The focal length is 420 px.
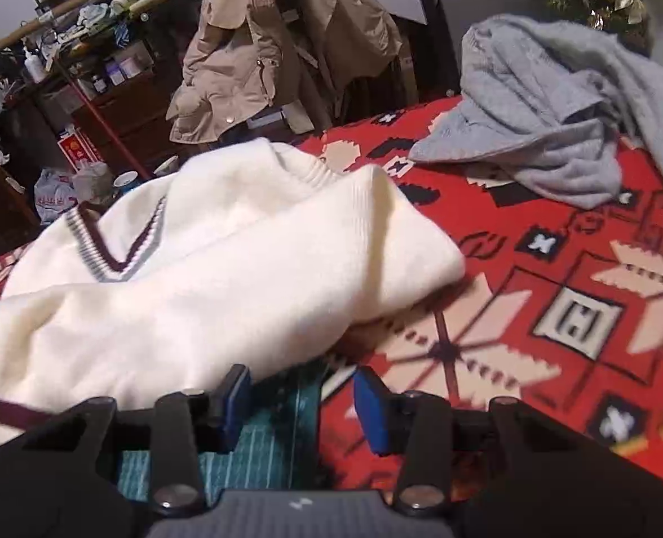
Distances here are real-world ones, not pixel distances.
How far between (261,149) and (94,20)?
1.67 metres

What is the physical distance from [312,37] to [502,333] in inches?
34.06

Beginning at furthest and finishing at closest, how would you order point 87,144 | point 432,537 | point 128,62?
point 87,144 → point 128,62 → point 432,537

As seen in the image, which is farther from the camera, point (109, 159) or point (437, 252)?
point (109, 159)

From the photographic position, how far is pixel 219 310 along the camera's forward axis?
0.18m

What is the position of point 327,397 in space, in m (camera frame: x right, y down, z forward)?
(-0.001, 0.058, 0.182)

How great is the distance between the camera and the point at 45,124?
1.97m

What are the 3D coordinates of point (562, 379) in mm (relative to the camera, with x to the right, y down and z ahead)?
(96, 45, 149)

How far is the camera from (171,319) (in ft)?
0.62

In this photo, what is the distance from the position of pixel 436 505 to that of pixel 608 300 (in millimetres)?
160

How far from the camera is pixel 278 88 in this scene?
825mm

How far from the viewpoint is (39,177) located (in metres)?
1.96

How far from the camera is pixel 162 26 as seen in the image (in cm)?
128.0

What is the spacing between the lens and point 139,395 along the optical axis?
0.511 ft

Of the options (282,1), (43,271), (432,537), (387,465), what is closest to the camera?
(432,537)

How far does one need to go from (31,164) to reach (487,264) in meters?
2.57

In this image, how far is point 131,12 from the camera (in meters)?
1.15

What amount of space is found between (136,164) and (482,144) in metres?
1.73

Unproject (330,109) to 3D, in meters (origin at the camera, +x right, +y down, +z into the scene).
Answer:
(0.001, -0.395, 0.984)

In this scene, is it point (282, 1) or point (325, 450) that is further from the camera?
point (282, 1)

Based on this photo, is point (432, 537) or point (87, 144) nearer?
point (432, 537)

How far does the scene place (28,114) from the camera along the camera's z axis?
75.35 inches

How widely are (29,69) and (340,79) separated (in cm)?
157.6
